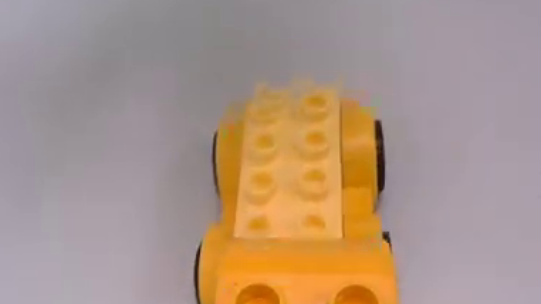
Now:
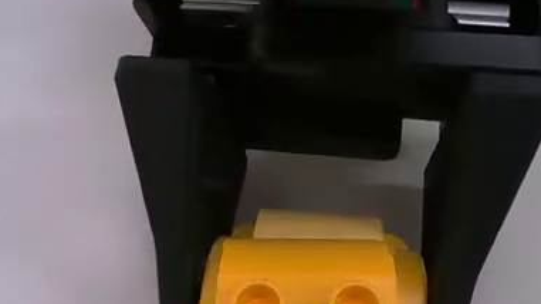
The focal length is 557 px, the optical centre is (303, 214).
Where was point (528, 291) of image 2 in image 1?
[470, 130]
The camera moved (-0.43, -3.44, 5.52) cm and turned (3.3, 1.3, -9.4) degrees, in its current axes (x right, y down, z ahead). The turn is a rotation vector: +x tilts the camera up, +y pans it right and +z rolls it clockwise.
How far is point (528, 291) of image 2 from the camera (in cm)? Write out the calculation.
Same point in image 1: (470, 130)
Lens distortion: small
Corrected for the turn = (470, 130) rotated by (-3.3, -1.3, 9.4) degrees = (464, 190)
Parallax in y = 190 - 291 = -101 px
Pixels from centre = 190 - 214 = -24 px
Depth = (focal length × move down - pixels from centre × move ahead) / parallax = (557 × (-3.44) - (-24) × 5.52) / (-101) = (-1916.08 - (-132.48)) / (-101) = -1783.6 / (-101) = 17.7 cm
